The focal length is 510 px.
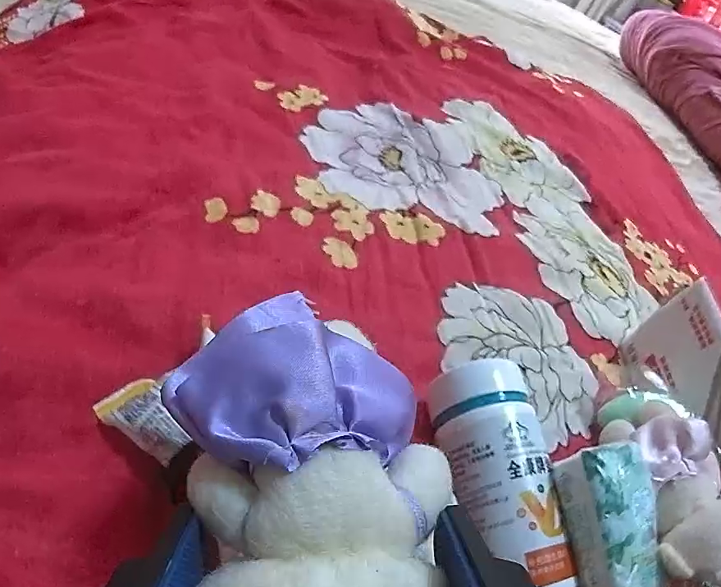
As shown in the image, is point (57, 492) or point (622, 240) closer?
point (57, 492)

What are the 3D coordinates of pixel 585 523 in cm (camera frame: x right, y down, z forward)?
(9.4, 9.0, 17.8)

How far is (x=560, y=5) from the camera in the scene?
1.428 m

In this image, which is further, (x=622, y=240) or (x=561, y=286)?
(x=622, y=240)

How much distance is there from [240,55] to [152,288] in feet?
0.961

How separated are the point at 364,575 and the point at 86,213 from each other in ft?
0.803

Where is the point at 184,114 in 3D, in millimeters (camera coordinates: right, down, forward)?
(-123, -134, 338)

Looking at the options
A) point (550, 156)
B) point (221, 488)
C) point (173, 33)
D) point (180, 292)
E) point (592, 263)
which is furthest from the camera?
point (550, 156)

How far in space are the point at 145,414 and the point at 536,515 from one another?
0.519ft

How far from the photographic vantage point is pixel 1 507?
14.4 cm

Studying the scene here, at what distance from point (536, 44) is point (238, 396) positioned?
976 millimetres

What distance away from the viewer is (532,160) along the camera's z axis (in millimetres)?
464

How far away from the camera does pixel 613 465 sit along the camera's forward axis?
186 mm

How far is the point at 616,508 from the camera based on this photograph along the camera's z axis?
0.572 ft

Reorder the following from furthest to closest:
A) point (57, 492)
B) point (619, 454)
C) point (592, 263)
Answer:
point (592, 263), point (619, 454), point (57, 492)

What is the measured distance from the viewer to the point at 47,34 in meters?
0.381

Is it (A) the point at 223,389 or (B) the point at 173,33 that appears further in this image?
(B) the point at 173,33

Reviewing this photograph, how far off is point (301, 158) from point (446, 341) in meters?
0.168

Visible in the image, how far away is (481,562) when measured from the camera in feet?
0.278

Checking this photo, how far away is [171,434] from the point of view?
167 millimetres

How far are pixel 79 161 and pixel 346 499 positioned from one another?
0.278 metres

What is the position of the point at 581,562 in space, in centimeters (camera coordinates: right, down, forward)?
(9.4, 10.6, 17.3)

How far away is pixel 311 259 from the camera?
279mm
